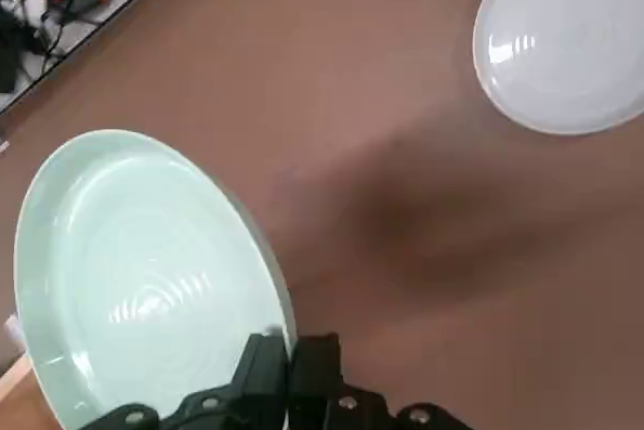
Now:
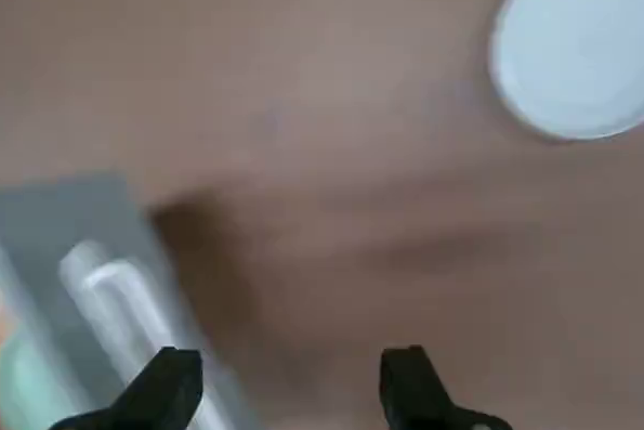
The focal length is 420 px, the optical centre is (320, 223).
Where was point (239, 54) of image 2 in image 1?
[244, 132]
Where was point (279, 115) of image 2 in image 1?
[289, 177]
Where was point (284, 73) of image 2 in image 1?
[284, 138]
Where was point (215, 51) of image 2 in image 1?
[224, 134]
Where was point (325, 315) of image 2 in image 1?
[374, 356]
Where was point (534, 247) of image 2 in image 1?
[572, 254]
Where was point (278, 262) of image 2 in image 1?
[319, 312]
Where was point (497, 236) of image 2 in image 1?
[527, 249]
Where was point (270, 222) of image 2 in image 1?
[303, 276]
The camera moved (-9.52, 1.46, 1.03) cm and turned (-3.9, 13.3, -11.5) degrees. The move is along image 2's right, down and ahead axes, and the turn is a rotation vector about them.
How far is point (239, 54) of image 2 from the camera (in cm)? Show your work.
Same point in image 1: (244, 132)
Lens distortion: small
Without the rotation = (244, 132) rotated by (3.9, -13.3, 11.5) degrees = (160, 69)
Shift in x = 160 - 239 = -79 px
Pixels from centre = 160 - 320 = -160 px
Depth = (focal length × move right - pixels from centre × move ahead) / shift = (420 × (-9.52) - (-160) × 1.03) / (-79) = (-3998.4 - (-164.8)) / (-79) = -3833.6 / (-79) = 48.5 cm
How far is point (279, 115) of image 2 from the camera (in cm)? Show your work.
Same point in image 1: (289, 177)
Lens distortion: small
Without the rotation = (289, 177) rotated by (3.9, -13.3, 11.5) degrees = (201, 130)
Shift in x = 201 - 279 = -78 px
Pixels from centre = 201 - 320 = -119 px
Depth = (focal length × move right - pixels from centre × move ahead) / shift = (420 × (-9.52) - (-119) × 1.03) / (-78) = (-3998.4 - (-122.57)) / (-78) = -3875.83 / (-78) = 49.7 cm
